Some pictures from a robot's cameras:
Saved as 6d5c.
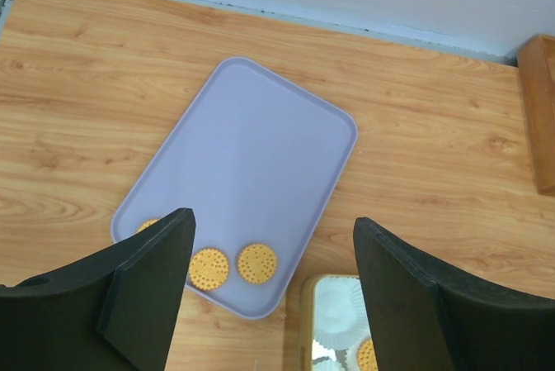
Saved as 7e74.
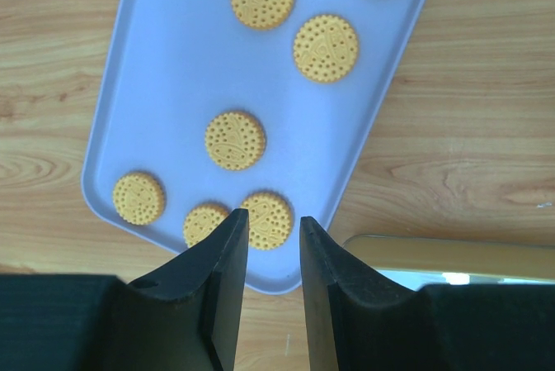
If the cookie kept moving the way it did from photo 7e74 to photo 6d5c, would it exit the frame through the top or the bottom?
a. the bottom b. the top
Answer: a
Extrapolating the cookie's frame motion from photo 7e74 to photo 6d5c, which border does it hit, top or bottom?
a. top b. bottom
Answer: b
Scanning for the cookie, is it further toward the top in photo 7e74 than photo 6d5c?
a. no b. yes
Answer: b
